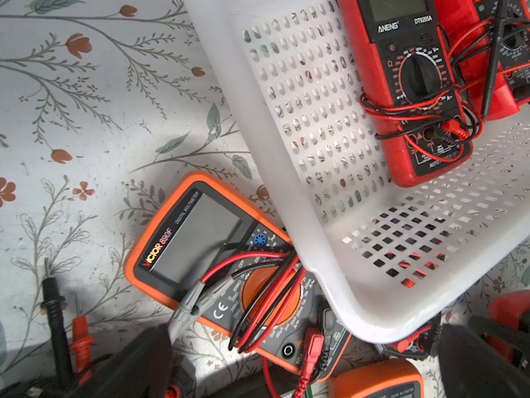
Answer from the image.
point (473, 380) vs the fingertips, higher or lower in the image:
lower
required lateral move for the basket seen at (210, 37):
left
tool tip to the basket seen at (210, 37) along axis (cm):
8.4
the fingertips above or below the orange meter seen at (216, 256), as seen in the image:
below
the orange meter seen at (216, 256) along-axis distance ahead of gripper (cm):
8.7
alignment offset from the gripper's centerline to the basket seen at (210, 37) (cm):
left by 4.2, up by 8.2
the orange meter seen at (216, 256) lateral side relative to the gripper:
left
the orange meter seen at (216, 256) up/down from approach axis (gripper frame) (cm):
down by 4.2
